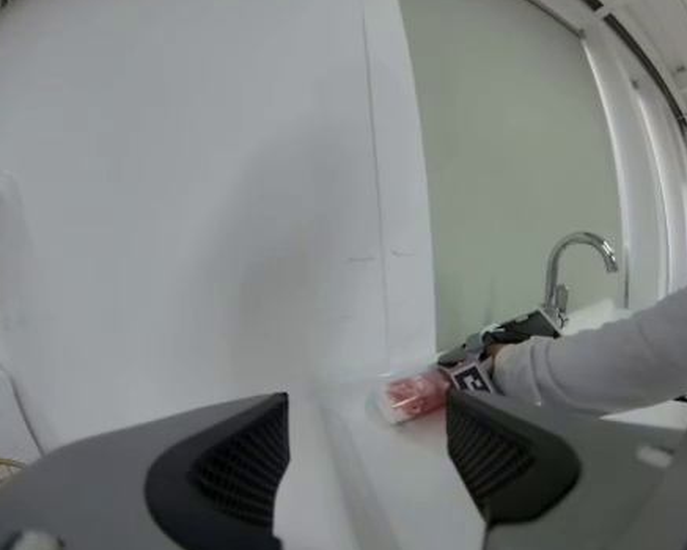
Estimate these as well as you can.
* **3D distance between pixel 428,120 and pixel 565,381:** 0.666 metres.
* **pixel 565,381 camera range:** 0.158 metres.
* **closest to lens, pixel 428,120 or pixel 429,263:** Pixel 429,263.
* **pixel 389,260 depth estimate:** 0.392 metres.
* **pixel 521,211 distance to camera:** 0.611 metres.
